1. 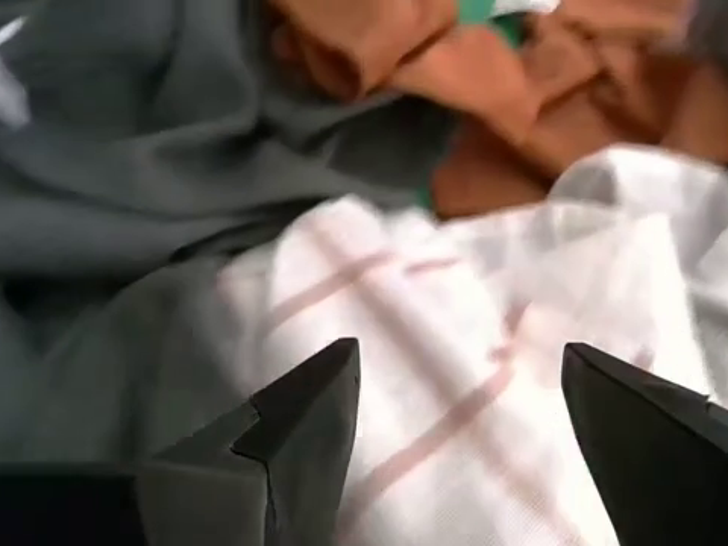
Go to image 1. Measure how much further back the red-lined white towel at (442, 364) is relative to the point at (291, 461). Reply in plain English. Estimated 3.8 inches.
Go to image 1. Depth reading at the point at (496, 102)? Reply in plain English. Roughly 10.7 inches from the viewpoint.
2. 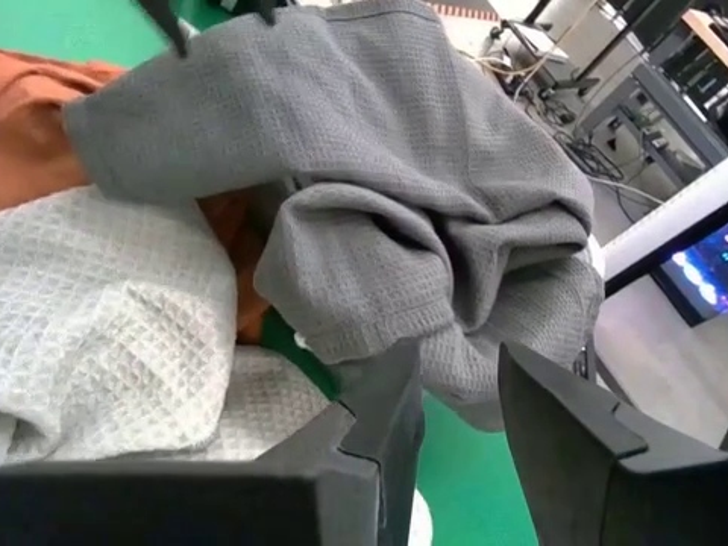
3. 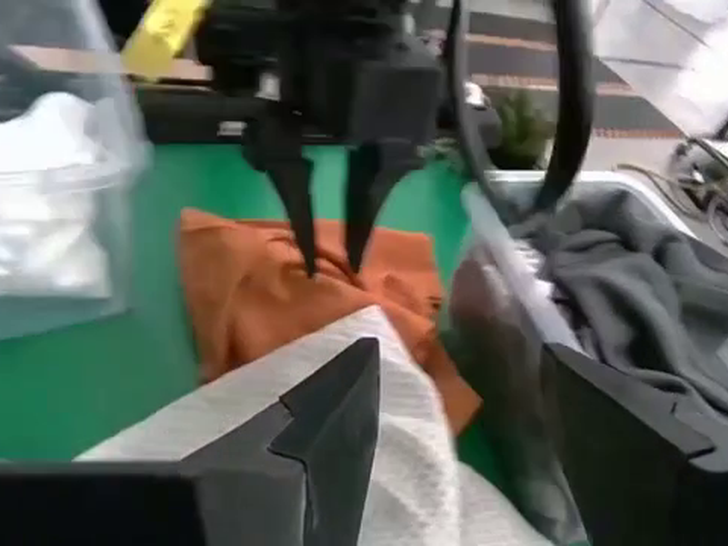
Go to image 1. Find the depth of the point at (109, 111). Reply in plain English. That's 9.5 inches.
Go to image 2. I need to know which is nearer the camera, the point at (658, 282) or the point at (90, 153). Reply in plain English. Going with the point at (90, 153).
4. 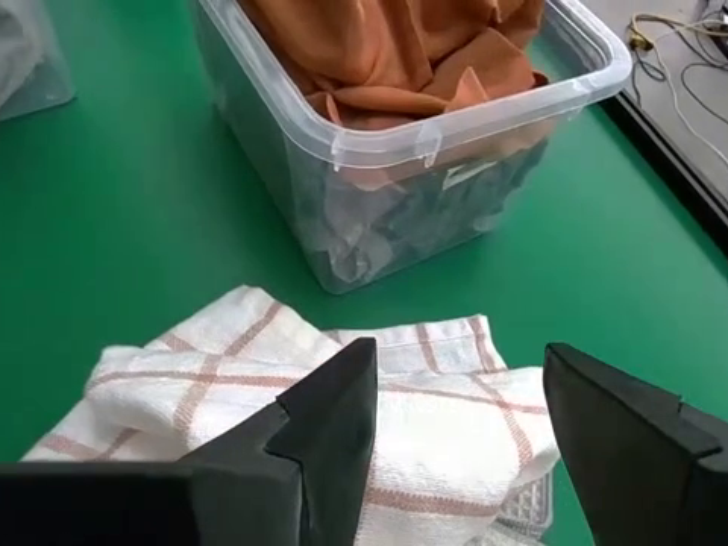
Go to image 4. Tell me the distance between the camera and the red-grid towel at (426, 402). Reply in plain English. Roughly 8.2 inches.
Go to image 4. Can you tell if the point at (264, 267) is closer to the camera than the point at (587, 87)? No.
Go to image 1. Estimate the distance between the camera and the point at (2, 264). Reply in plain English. I'd estimate 8.6 inches.
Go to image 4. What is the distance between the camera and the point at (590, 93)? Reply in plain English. The point at (590, 93) sits about 8.6 inches away.
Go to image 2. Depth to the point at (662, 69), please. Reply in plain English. Around 97.2 inches.
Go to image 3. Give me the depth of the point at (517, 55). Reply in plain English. Somewhere near 124.2 inches.
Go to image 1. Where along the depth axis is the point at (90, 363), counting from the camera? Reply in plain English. I'd say 8.1 inches.
